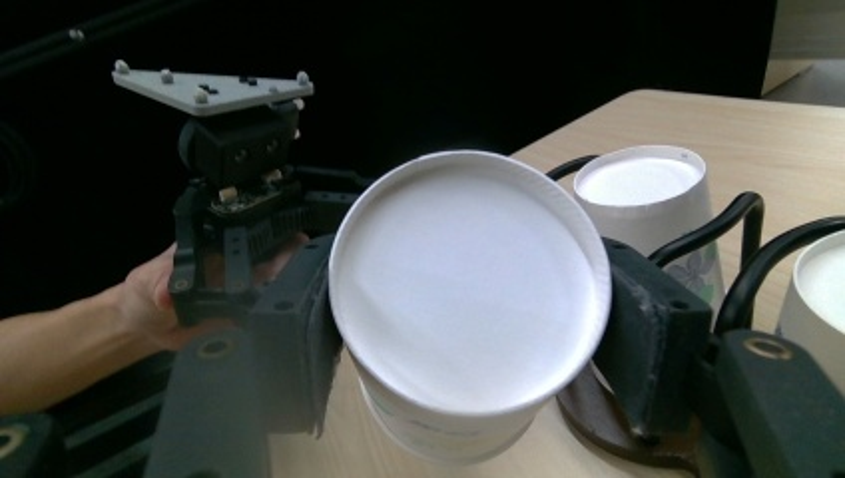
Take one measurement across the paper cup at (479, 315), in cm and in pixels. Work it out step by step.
Actual size ≈ 5.1 cm
Edges: (356, 204), (559, 387)
Apparent size = √((559 - 356)² + (387 - 204)²) = 273 px
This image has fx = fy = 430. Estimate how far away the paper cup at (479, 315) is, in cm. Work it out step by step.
Depth = focal length · actual size / apparent size = 430 · 5.1 / 273 = 8.0 cm
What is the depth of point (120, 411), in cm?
36.1
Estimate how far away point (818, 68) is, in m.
1.616
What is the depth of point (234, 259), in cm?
18.9
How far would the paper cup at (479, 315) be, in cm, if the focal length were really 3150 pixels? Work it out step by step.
Depth = focal length · actual size / apparent size = 3150 · 5.1 / 273 = 58.8 cm
